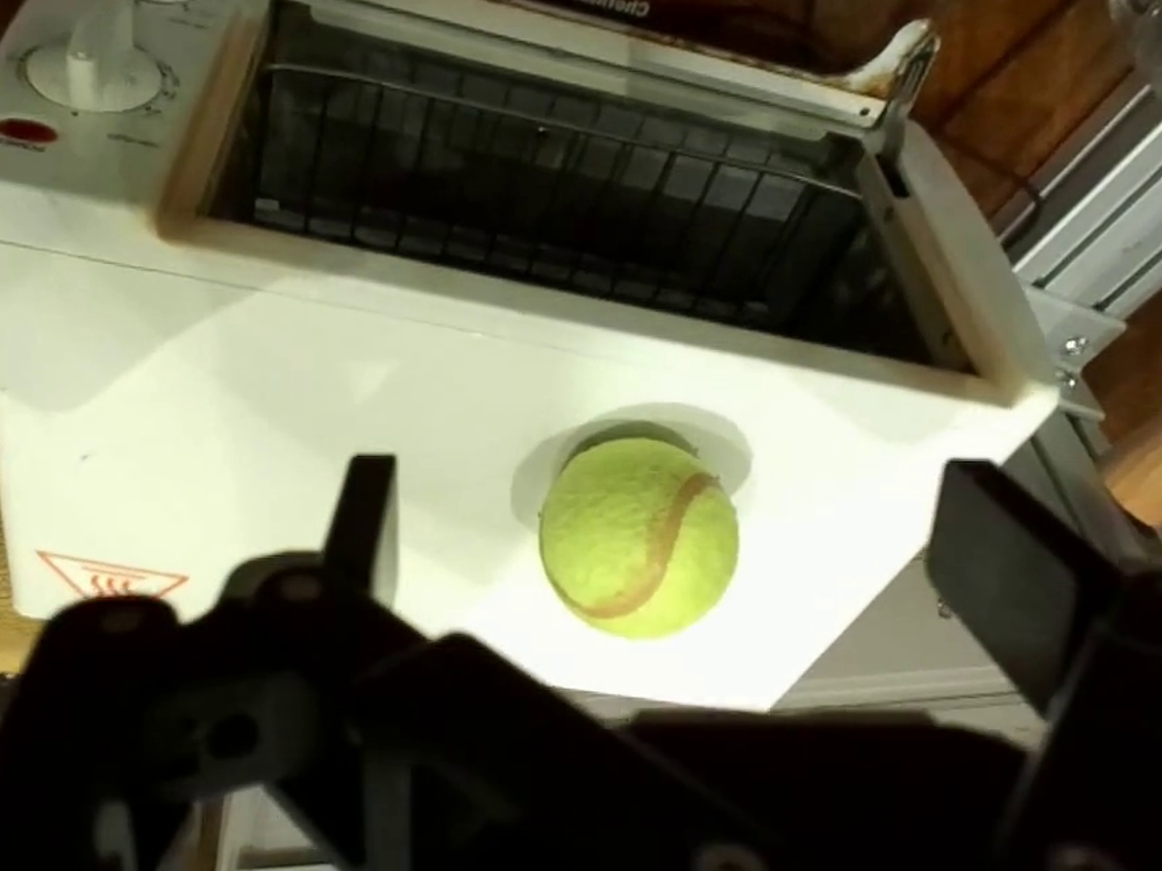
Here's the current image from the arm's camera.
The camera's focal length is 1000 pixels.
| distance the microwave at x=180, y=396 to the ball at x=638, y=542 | 15.1 cm |
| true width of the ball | 6.3 cm |
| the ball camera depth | 29.6 cm |
